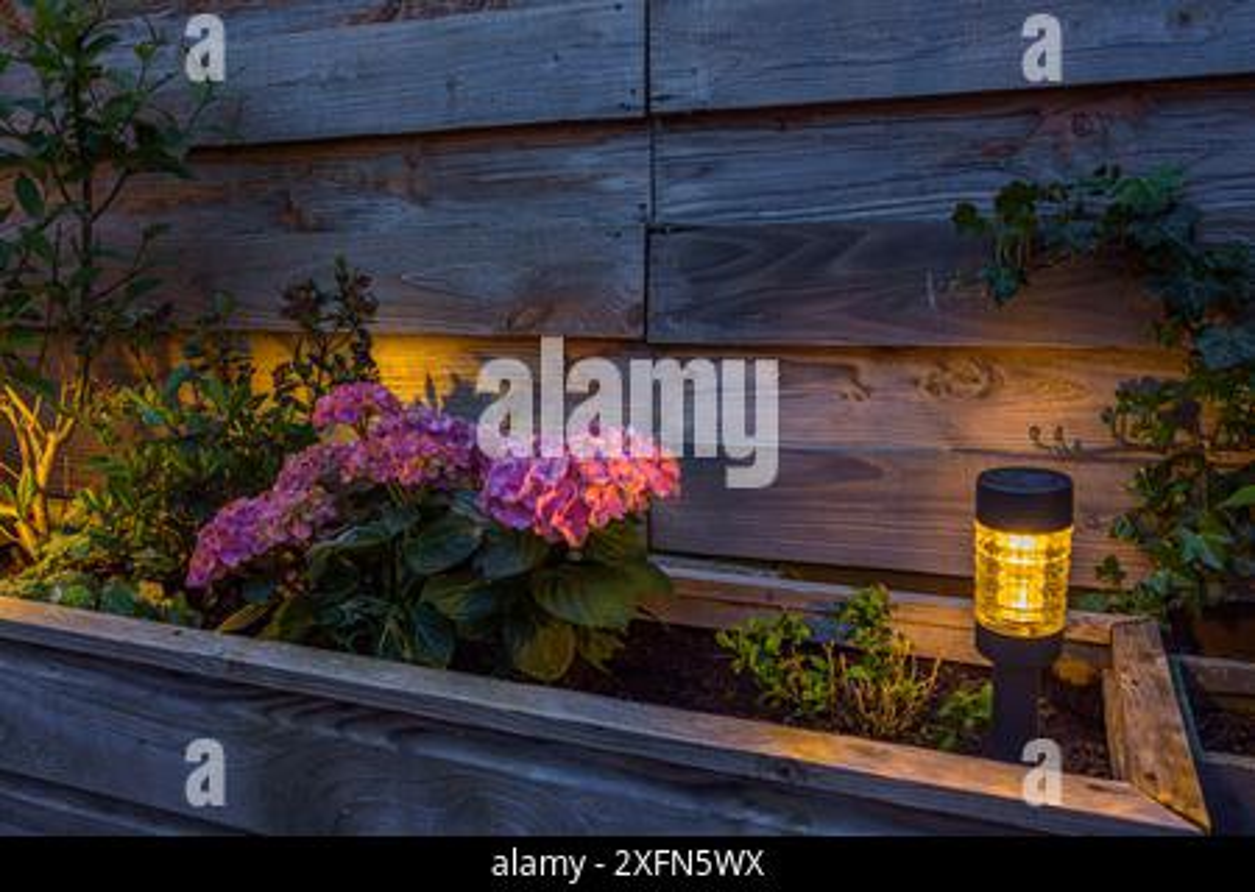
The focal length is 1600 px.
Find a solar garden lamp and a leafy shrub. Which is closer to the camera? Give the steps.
Solar garden lamp: pixel (1022, 592), depth ≈ 168.5 cm
Leafy shrub: pixel (439, 542), depth ≈ 187.3 cm
Compare the depths: 168.5 < 187.3
Closer to the camera: solar garden lamp
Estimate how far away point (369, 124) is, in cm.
233.4
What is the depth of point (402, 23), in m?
2.302
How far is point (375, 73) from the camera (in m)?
2.322
